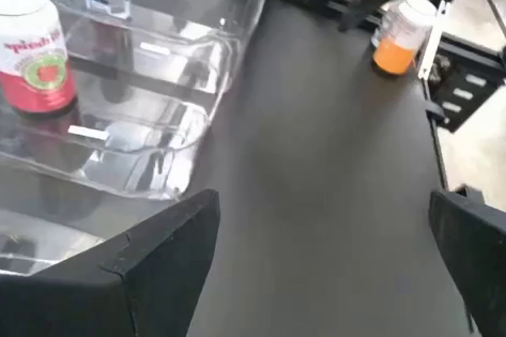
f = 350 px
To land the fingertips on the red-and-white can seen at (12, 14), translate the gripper 255 millimeters to the left, 63 millimeters up and 221 millimeters forward.
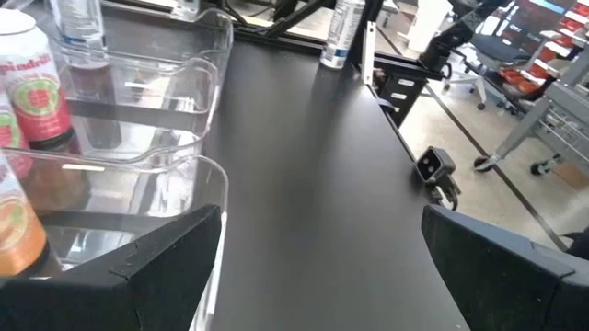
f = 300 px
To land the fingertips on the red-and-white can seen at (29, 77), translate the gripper 266 millimeters to the left, 41 millimeters up and 197 millimeters forward.
